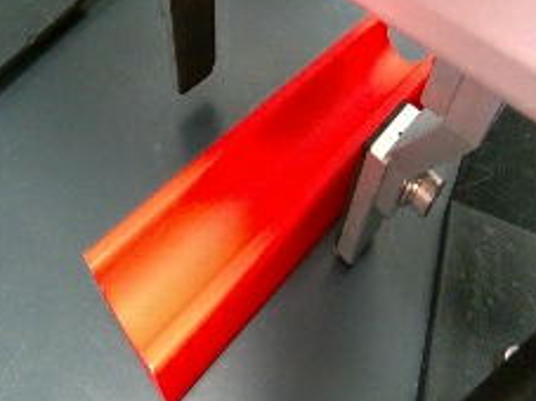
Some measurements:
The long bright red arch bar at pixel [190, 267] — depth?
About 118 mm

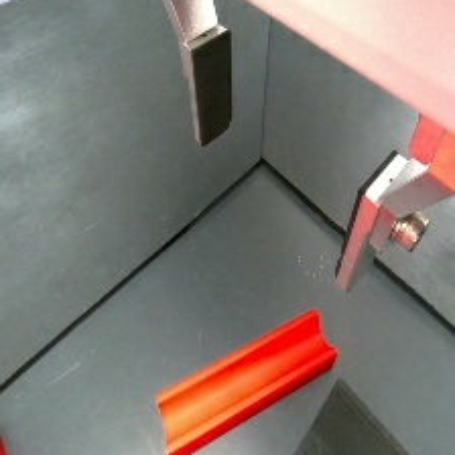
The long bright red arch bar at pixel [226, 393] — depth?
About 267 mm

